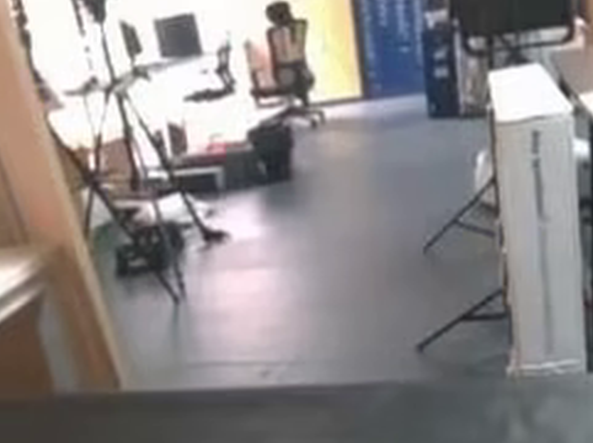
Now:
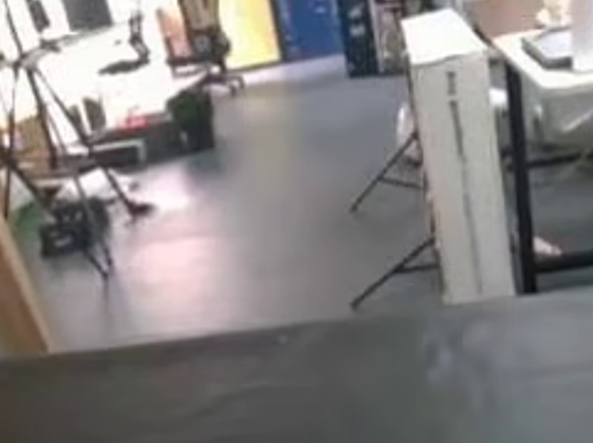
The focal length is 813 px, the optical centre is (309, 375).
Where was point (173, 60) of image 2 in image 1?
[257, 91]
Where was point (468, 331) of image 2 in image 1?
[541, 405]
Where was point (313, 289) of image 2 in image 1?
[379, 328]
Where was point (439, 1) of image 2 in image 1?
[526, 54]
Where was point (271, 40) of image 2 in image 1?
[355, 77]
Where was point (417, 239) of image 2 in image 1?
[487, 288]
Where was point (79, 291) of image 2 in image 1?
[150, 313]
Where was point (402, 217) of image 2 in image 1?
[474, 263]
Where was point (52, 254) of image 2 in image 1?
[126, 274]
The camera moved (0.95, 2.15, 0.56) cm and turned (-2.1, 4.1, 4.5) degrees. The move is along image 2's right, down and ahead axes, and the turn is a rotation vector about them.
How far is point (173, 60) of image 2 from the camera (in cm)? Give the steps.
In image 1: (257, 91)
Lens distortion: small
With the camera's turn undone = (257, 91) rotated by (2.1, -4.1, -4.5) degrees = (173, 62)
Parallax in y = 62 - 60 = 2 px, too small to triangulate
Depth ≈ 565.8 cm
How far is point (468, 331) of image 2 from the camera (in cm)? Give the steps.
In image 1: (541, 405)
Lens distortion: small
With the camera's turn undone = (541, 405) rotated by (2.1, -4.1, -4.5) degrees = (480, 359)
Parallax in y = 359 - 331 = 28 px
Pixels from centre = 359 - 375 = -16 px
Depth = (focal length · move down - pixels from centre · move ahead) / parallax = (813 · 2.15 - (-16) · 0.56) / 28 = (1747.95 - (-8.96)) / 28 = 1756.91 / 28 = 62.7 cm
